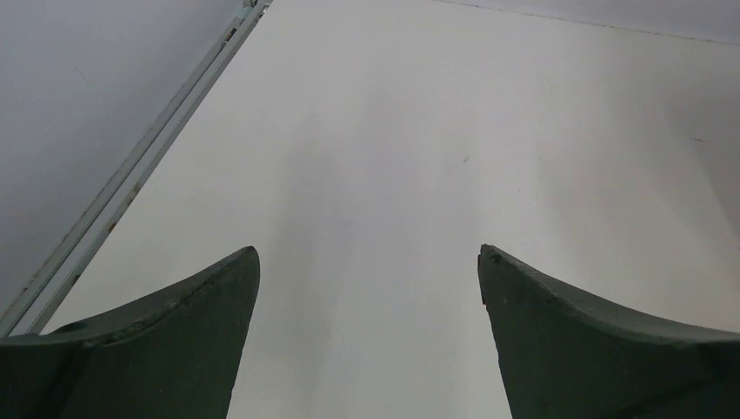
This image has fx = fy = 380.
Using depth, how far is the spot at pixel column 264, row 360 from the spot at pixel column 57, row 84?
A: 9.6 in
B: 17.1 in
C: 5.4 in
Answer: A
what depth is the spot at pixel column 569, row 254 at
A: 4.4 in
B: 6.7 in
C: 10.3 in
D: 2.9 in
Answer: C
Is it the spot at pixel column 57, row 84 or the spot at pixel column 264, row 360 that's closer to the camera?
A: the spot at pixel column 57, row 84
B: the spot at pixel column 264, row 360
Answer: B
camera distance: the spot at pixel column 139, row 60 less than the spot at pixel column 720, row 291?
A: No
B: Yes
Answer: A
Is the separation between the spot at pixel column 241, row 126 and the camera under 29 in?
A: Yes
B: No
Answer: A
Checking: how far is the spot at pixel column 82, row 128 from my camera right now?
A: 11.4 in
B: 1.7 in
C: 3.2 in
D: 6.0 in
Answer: A
